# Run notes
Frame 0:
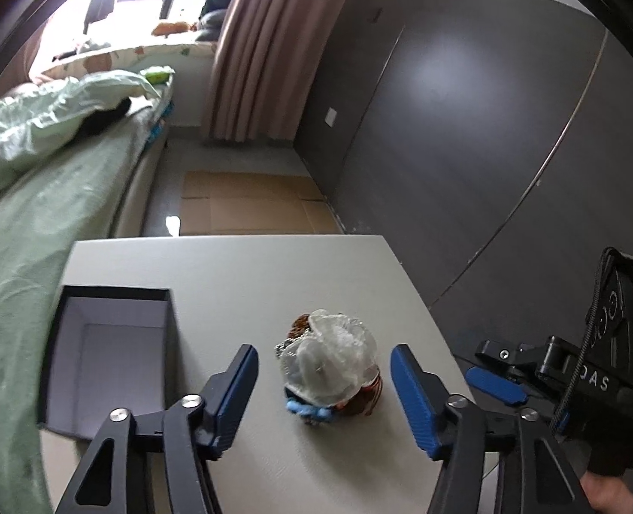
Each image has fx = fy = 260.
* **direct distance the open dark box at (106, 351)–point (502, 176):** 75.4 cm.
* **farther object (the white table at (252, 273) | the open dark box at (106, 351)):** The white table.
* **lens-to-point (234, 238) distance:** 30.7 cm.
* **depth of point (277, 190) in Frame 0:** 123.8 cm.
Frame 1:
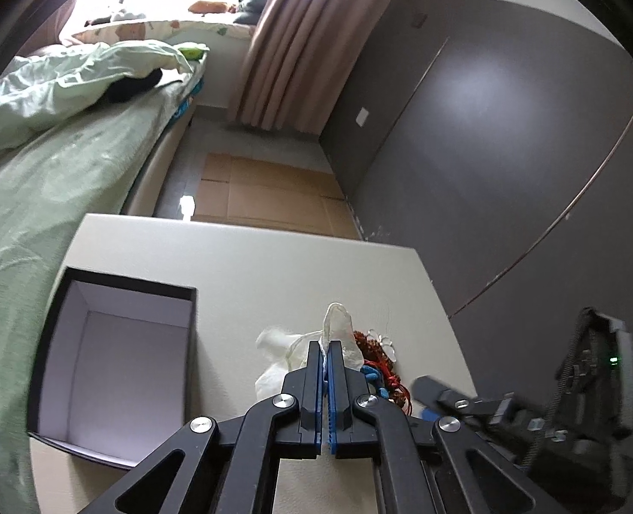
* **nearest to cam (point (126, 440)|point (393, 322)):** Point (126, 440).
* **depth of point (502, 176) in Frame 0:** 49.4 cm.
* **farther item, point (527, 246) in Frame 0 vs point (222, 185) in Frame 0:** Point (222, 185) in Frame 0.
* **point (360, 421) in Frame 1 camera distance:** 7.0 cm.
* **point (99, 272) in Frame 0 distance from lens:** 21.3 cm.
